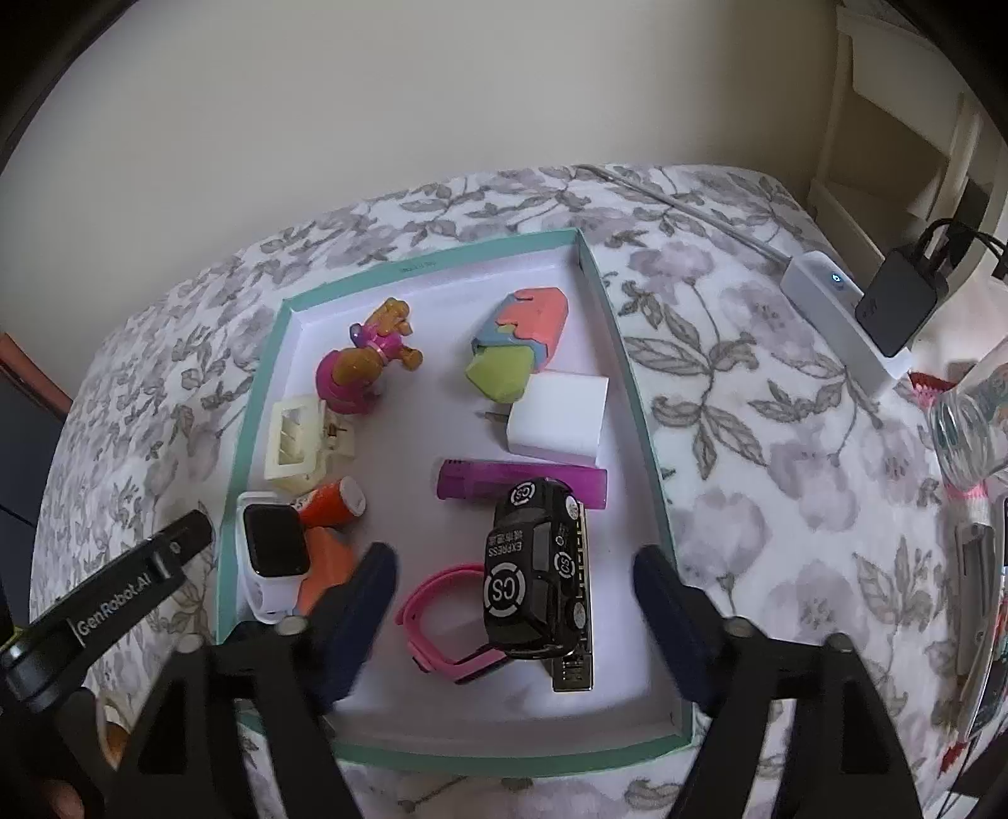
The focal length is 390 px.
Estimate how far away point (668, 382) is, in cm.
20.3
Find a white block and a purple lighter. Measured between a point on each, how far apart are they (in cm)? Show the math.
White block: at (558, 415), depth ~ 17.1 cm
Purple lighter: at (466, 485), depth ~ 18.1 cm
Difference across the image ~ 5.3 cm
Depth difference = 18.1 - 17.1 = 1.0 cm
Straight-line distance = sqrt(difference across the image**2 + depth difference**2) = sqrt(5.3**2 + 1.0**2) = 5.4 cm
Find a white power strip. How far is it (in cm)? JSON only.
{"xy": [831, 302], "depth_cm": 18.0}
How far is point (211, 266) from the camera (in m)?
0.410
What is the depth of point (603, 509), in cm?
17.1
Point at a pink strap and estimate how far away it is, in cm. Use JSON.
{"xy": [435, 605], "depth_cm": 16.9}
